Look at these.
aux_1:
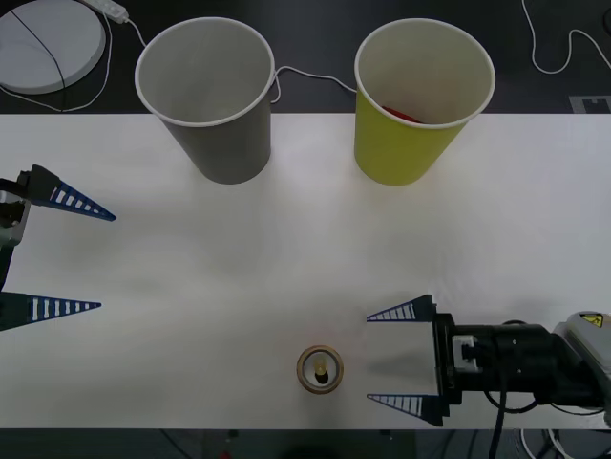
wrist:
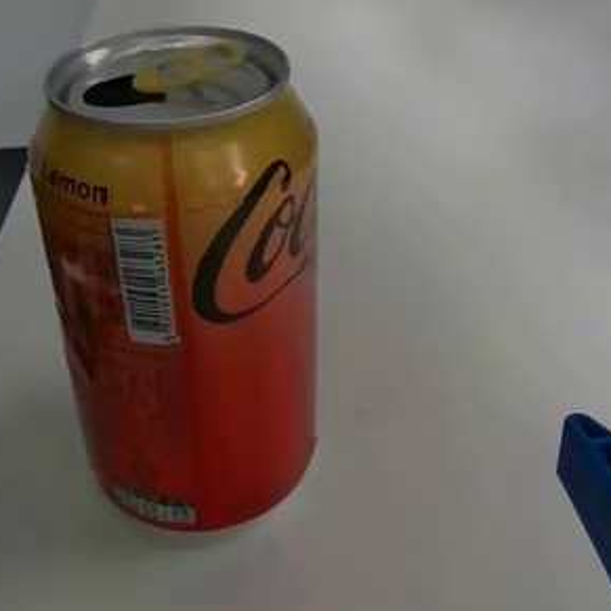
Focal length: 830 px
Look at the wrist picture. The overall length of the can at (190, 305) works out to 13cm.
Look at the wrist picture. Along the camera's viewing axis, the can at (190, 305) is 17cm out.
